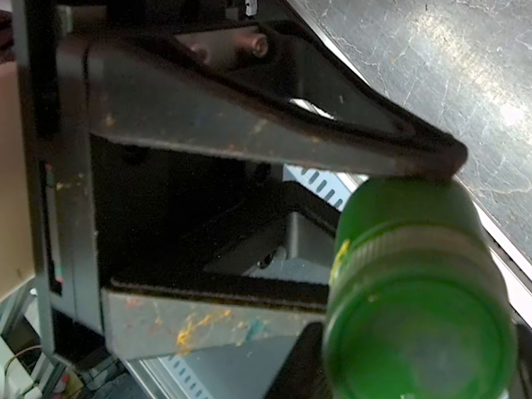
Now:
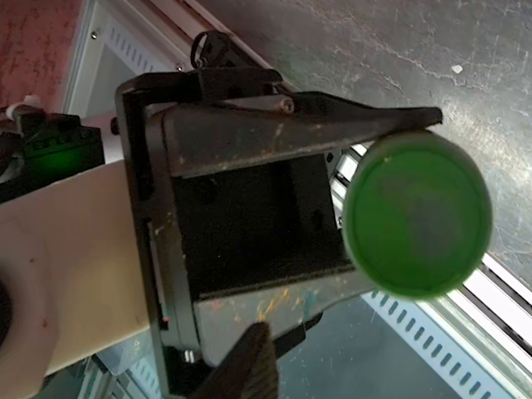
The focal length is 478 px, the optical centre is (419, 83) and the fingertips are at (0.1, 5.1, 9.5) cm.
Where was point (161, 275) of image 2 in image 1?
[58, 232]
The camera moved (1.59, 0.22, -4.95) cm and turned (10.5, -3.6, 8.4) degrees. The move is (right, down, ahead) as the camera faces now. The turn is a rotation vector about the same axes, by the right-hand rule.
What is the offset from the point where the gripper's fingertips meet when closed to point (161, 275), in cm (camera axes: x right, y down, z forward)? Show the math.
In image 1: (58, 232)
Lens distortion: small
Corrected for the turn = (58, 232) rotated by (-10.5, 3.6, -8.4) degrees = (107, 379)
Shift in y = 379 - 275 = 104 px
Pixels from centre = 379 - 83 = 296 px
Depth = (focal length · move down - pixels from centre · move ahead) / shift = (478 · 0.22 - 296 · (-4.95)) / 104 = (105.16 - (-1465.2)) / 104 = 1570.36 / 104 = 15.1 cm
Right of the camera ≈ -8.1 cm
Down from the camera ≈ 5.7 cm
Offset = (right, down, depth) - fingertips = (-8.1, 5.7, 15.1) - (0.1, 5.1, 9.5) = (-8.2, 0.6, 5.6) cm
Is that point where the fingertips would close? no
